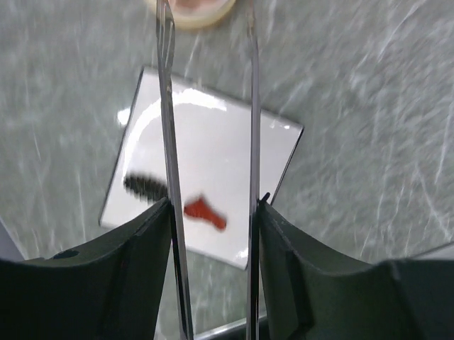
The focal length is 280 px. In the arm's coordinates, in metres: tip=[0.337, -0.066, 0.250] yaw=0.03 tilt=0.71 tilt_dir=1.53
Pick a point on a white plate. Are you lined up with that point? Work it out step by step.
White plate: pixel (213, 134)
Spot straight below the gripper: (213, 155)
Gap right in the picture ≈ 0.001 m
Gap up in the picture ≈ 0.028 m
Picture right, in the arm's axes = (cos(yaw), sin(yaw)) = (cos(0.03), sin(0.03)) = (1.000, 0.030)
Picture up, in the arm's axes = (-sin(yaw), cos(yaw)) = (-0.030, 1.000)
Move = gap right × picture right + gap up × picture up = 0.001 × (1.000, 0.030) + 0.028 × (-0.030, 1.000) = (0.000, 0.028) m
Target = tip + move = (0.337, -0.066) + (0.000, 0.028) = (0.337, -0.038) m
Distance to move = √(0.000² + 0.028²) = 0.028 m
Lined up (within 0.02 m)? 0.028 ≥ 0.02, so no
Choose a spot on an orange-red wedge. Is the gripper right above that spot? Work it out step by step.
Orange-red wedge: pixel (204, 213)
Spot straight below the gripper: (213, 155)
Gap right in the picture ≈ -0.012 m
Gap up in the picture ≈ -0.079 m
Picture right, in the arm's axes = (cos(yaw), sin(yaw)) = (cos(0.03), sin(0.03)) = (1.000, 0.030)
Picture up, in the arm's axes = (-sin(yaw), cos(yaw)) = (-0.030, 1.000)
Move = gap right × picture right + gap up × picture up = -0.012 × (1.000, 0.030) + (-0.079) × (-0.030, 1.000) = (-0.010, -0.079) m
Target = tip + move = (0.337, -0.066) + (-0.010, -0.079) = (0.327, -0.145) m
Distance to move = √((-0.010)² + (-0.079)²) = 0.080 m
Lined up (within 0.02 m)? 0.080 ≥ 0.02, so no
